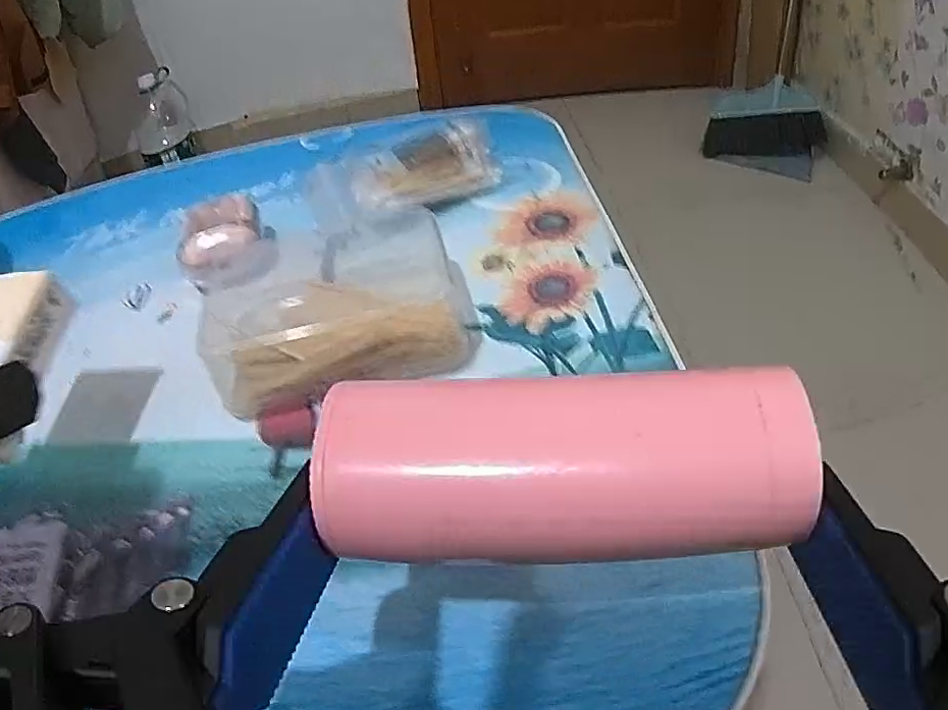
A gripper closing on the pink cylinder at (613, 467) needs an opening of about 31 mm.
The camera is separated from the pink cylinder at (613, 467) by 93 mm.
